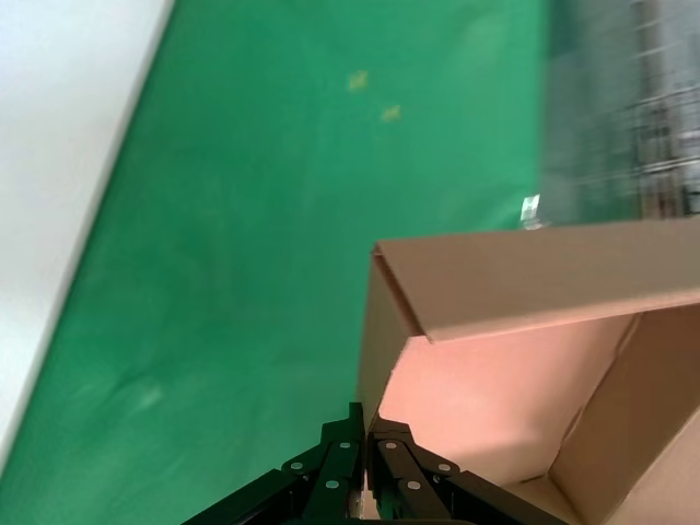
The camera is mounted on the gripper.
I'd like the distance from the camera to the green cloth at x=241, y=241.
11.8 inches
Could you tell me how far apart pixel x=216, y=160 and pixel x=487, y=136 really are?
17.9 inches
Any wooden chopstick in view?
no
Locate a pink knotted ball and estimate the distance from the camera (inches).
can't see any pink knotted ball
